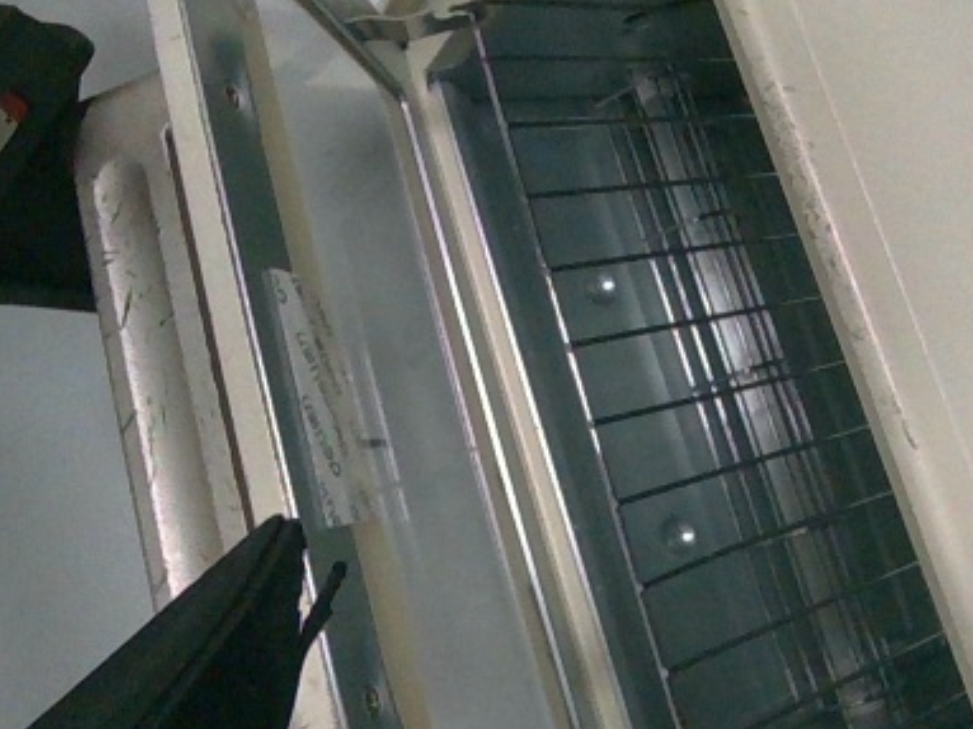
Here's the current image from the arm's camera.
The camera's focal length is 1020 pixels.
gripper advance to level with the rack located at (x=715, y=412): 232 mm.
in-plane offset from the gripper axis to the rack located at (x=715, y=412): Right by 39 mm and down by 159 mm.
